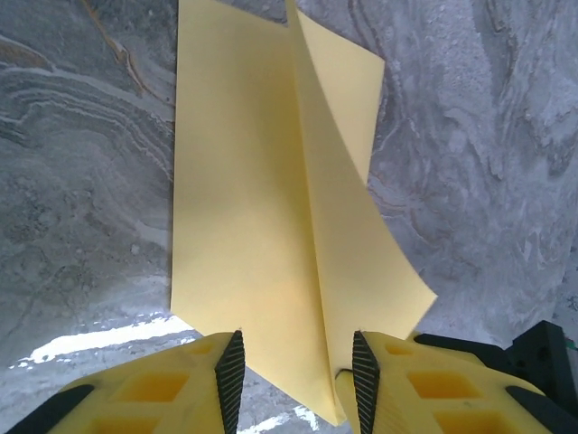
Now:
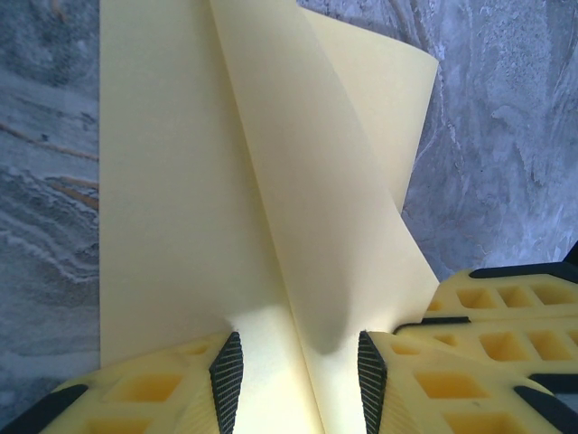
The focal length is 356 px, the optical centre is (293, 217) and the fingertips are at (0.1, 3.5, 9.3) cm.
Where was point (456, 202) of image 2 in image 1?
[421, 179]
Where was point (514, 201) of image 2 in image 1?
[474, 188]
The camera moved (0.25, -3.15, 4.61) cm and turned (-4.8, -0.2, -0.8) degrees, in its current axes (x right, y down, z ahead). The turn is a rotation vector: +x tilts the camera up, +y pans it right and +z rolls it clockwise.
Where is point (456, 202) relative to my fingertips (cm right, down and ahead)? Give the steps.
In image 1: (421, 179)
Lens distortion: small
Corrected for the turn = (421, 179) rotated by (4.8, 0.2, 0.8) degrees = (425, 150)
Shift in y = 150 - 202 = -52 px
Pixels from centre = 150 - 217 = -67 px
Depth = (focal length * move down - pixels from centre * move ahead) / shift = (356 * (-3.15) - (-67) * 4.61) / (-52) = (-1121.4 - (-308.87)) / (-52) = -812.53 / (-52) = 15.6 cm
Right of the camera = (x - centre x) * depth / focal length = (456 - 293) * 15.6 / 356 = 7.1 cm
Down from the camera = (y - centre y) * depth / focal length = (202 - 217) * 15.6 / 356 = -0.7 cm
Offset = (right, down, depth) - fingertips = (7.1, -0.7, 15.6) - (0.1, 3.5, 9.3) = (7.0, -4.2, 6.3) cm
If I closed now, would that point be between the fingertips? no
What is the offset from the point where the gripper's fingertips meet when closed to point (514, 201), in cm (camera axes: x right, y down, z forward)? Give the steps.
In image 1: (474, 188)
Lens distortion: small
Corrected for the turn = (474, 188) rotated by (4.8, 0.2, 0.8) degrees = (478, 160)
Shift in y = 160 - 201 = -41 px
Pixels from centre = 160 - 217 = -57 px
Depth = (focal length * move down - pixels from centre * move ahead) / shift = (356 * (-3.15) - (-57) * 4.61) / (-41) = (-1121.4 - (-262.77)) / (-41) = -858.63 / (-41) = 20.9 cm
Right of the camera = (x - centre x) * depth / focal length = (514 - 293) * 20.9 / 356 = 13.0 cm
Down from the camera = (y - centre y) * depth / focal length = (201 - 217) * 20.9 / 356 = -0.9 cm
Offset = (right, down, depth) - fingertips = (13.0, -0.9, 20.9) - (0.1, 3.5, 9.3) = (12.9, -4.4, 11.6) cm
If I closed now, would that point be between the fingertips? no
